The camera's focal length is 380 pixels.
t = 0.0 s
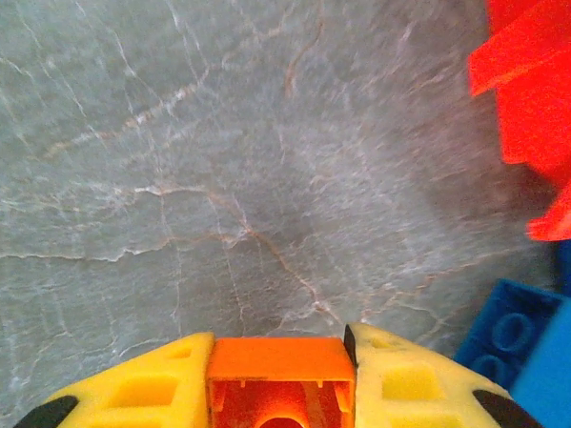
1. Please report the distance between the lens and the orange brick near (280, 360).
0.075 m
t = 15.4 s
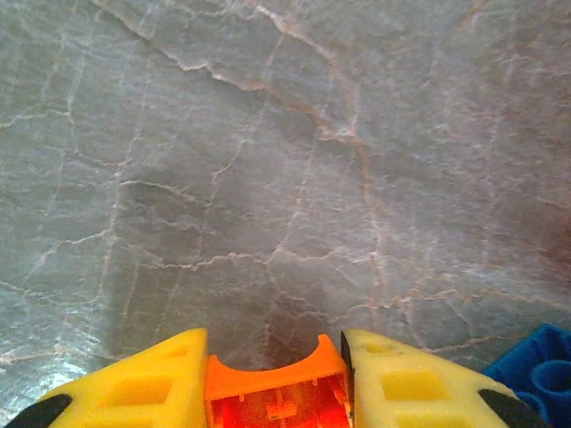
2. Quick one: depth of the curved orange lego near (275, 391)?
0.084 m
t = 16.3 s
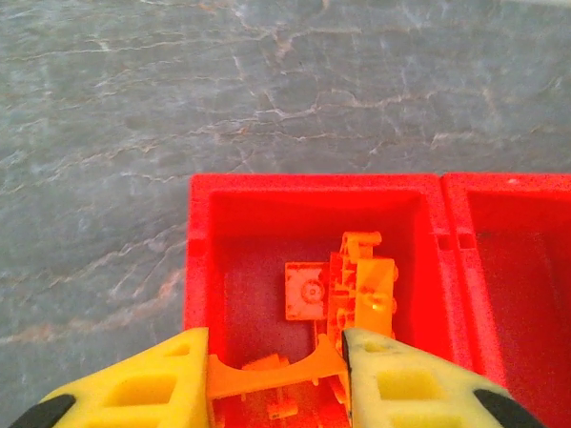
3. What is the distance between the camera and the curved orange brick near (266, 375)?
0.084 m
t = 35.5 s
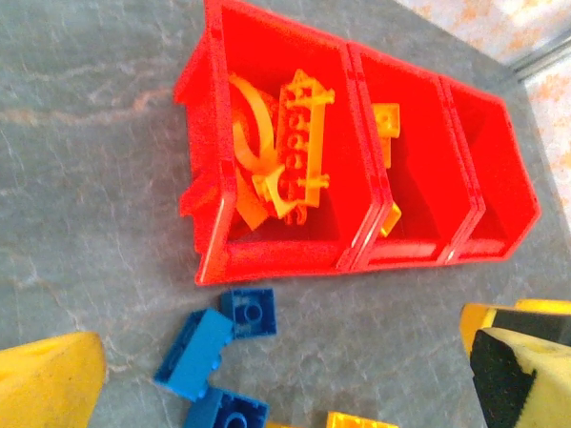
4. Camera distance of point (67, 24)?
0.260 m
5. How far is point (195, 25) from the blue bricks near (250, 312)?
0.247 m
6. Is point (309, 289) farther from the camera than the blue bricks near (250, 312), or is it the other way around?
point (309, 289)
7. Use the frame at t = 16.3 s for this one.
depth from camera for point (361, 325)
0.172 m
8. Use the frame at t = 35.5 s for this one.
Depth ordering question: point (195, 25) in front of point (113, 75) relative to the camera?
nope
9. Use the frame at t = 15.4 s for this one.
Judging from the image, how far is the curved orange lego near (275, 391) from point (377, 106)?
0.080 m
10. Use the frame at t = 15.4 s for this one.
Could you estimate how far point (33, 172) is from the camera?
0.087 m
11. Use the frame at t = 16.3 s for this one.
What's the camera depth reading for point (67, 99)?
0.264 m
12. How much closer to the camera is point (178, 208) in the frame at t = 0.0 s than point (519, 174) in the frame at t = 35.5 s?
0.276 m
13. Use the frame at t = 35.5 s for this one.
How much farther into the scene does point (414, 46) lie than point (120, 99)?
0.256 m
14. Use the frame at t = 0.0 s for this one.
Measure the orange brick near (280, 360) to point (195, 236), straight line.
0.067 m
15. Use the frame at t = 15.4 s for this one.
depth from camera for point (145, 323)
0.095 m
